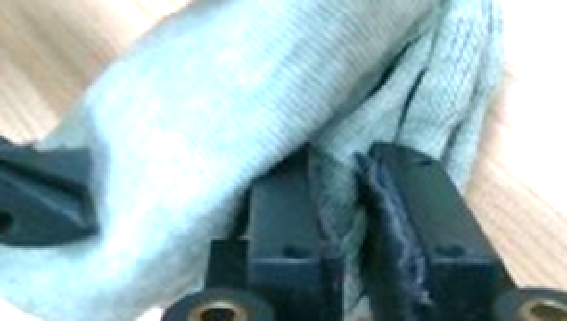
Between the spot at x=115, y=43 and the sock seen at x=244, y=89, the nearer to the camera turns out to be the sock seen at x=244, y=89.
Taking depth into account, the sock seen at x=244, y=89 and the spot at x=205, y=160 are 9 millimeters apart.
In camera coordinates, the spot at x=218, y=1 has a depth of 81 millimeters.
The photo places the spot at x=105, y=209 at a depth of 84 millimeters.
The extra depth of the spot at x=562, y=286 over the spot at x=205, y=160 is 27 millimeters.
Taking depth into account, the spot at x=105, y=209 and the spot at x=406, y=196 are 35 millimeters apart.
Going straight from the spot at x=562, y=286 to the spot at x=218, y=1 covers 66 millimeters.
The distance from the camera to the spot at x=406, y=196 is 77 millimeters.
